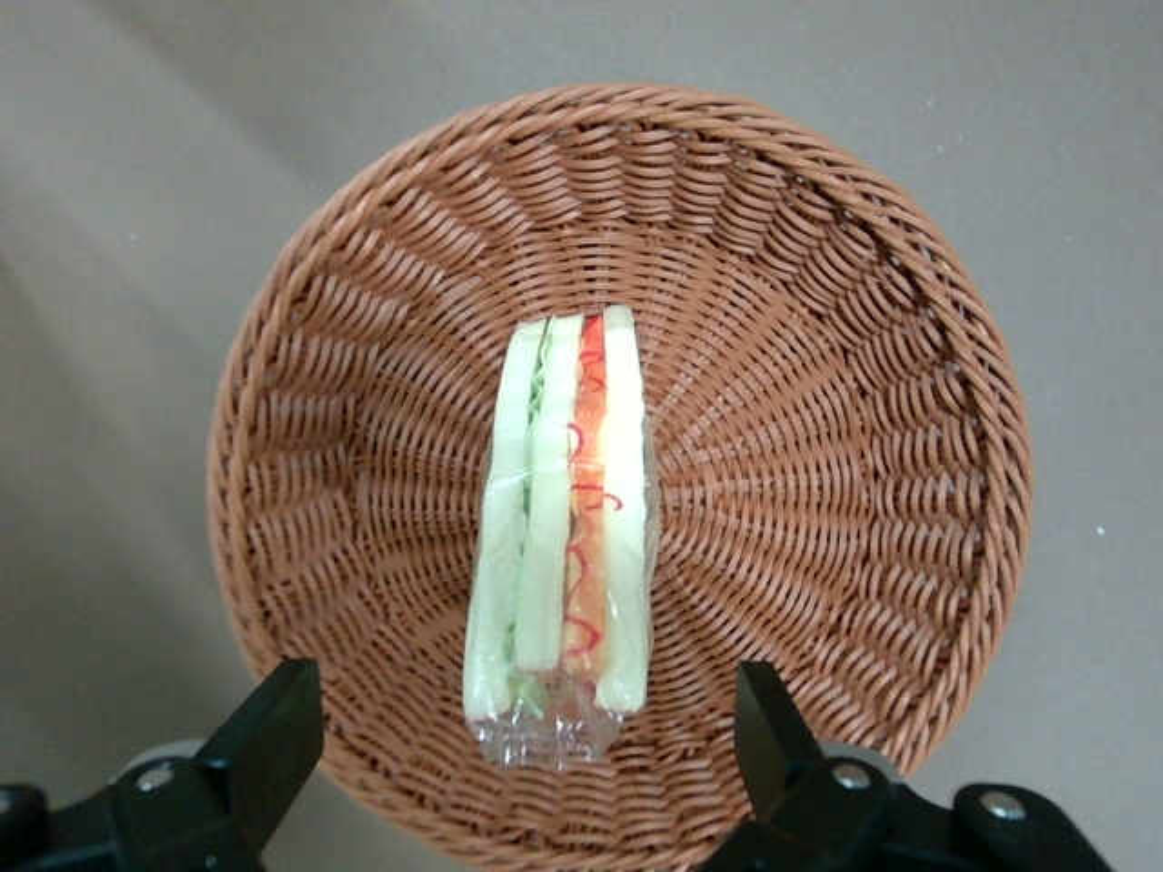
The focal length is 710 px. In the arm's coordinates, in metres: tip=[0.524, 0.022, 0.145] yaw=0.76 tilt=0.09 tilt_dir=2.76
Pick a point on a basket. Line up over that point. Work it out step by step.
Basket: pixel (833, 400)
Where the gripper would land: (543, 635)
Offset right in the image ≈ 0.107 m
Offset up in the image ≈ 0.059 m
Image right, in the arm's axes = (cos(yaw), sin(yaw)) = (cos(0.76), sin(0.76)) = (0.725, 0.689)
Image up, in the arm's axes = (-sin(yaw), cos(yaw)) = (-0.689, 0.725)
Move = offset right × image right + offset up × image up = 0.107 × (0.725, 0.689) + 0.059 × (-0.689, 0.725) = (0.037, 0.116) m
Goal = tip + move = (0.524, 0.022) + (0.037, 0.116) = (0.561, 0.138) m
Distance to move = √(0.037² + 0.116²) = 0.122 m
Lined up to begin with (within 0.02 m)? 0.122 ≥ 0.02, so no
